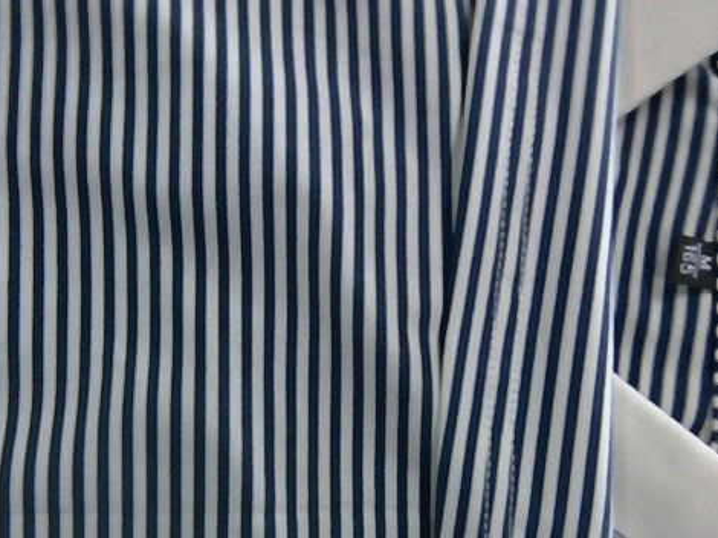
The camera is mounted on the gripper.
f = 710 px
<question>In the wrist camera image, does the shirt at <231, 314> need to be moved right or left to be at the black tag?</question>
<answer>Right.</answer>
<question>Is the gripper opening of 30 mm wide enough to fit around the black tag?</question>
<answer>Yep.</answer>
